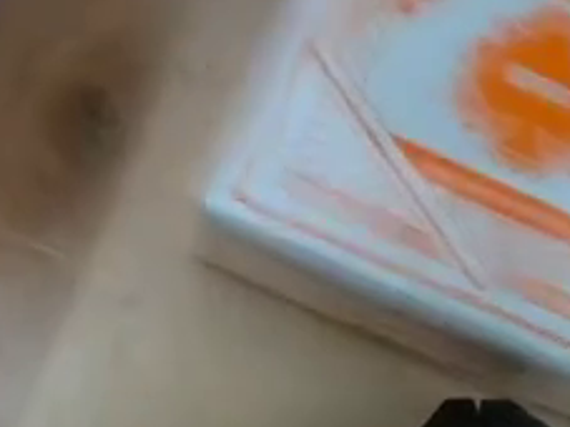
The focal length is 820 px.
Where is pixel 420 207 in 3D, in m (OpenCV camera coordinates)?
(0.016, -0.001, 0.097)

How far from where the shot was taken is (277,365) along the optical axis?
0.109m

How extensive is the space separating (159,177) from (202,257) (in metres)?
0.013

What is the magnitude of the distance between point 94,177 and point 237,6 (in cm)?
3.4

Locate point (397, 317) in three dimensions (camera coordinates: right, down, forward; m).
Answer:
(0.014, 0.013, 0.100)

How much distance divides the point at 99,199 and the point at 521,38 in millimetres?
60

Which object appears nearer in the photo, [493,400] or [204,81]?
[493,400]

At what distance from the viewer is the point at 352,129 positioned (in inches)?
3.89

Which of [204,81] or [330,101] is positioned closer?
[330,101]

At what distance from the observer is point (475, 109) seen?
0.333 feet

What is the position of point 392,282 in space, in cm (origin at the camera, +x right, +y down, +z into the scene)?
(1.3, 0.8, 9.4)

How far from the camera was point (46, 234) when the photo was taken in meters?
0.112

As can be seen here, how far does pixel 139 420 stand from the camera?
10.5 centimetres

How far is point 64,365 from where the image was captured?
10.6 centimetres

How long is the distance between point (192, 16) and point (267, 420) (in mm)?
59

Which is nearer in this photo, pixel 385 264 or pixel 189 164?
pixel 385 264

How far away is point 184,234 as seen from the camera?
11.4 cm

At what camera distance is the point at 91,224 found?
113 millimetres

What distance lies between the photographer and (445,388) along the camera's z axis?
0.111 meters

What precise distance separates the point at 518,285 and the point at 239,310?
38 mm

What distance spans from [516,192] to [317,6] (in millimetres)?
34
